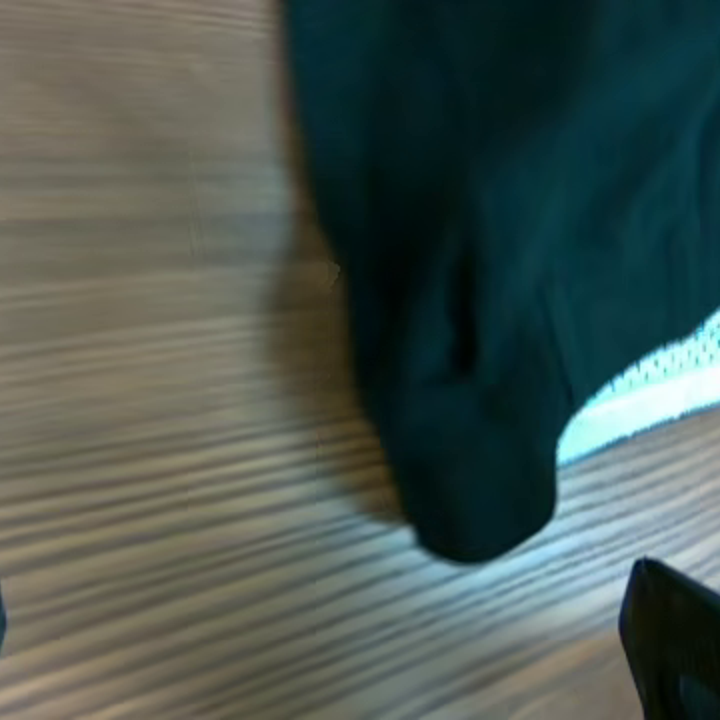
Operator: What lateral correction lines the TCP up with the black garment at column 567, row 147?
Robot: Approximately 7.9cm to the right.
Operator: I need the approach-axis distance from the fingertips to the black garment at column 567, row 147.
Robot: Around 14.2cm to go.
